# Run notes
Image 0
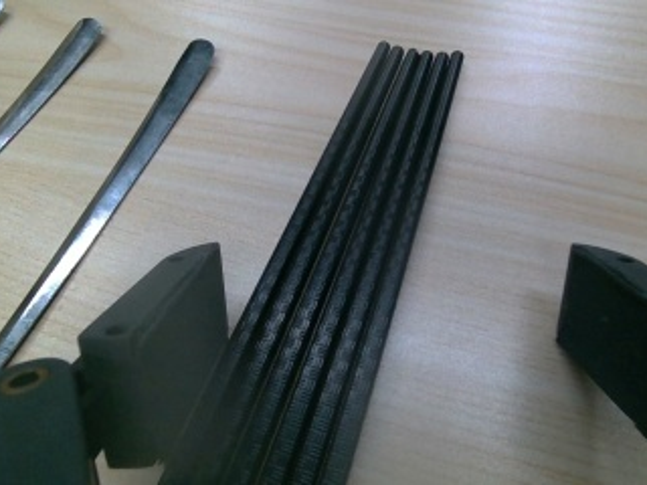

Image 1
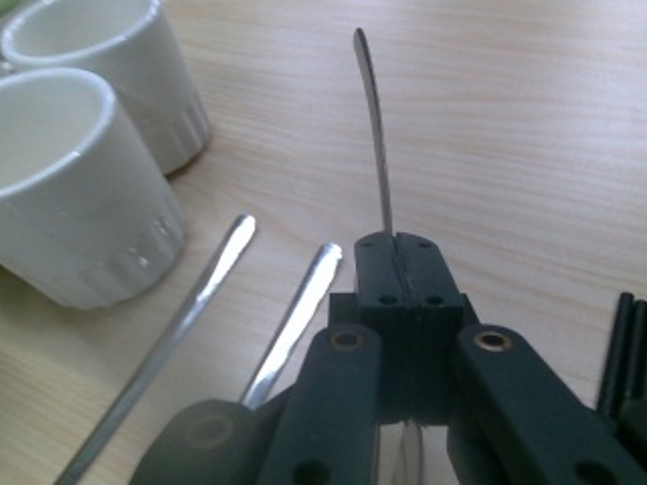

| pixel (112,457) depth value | 5.7in |
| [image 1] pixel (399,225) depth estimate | 7.2in |
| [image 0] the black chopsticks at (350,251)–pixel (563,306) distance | 2.0in |
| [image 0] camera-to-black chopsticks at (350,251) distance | 4.4in |
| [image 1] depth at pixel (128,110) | 7.3in |
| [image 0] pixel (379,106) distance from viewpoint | 5.4in |
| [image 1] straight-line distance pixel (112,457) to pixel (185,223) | 3.8in |
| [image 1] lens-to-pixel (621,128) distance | 7.8in |
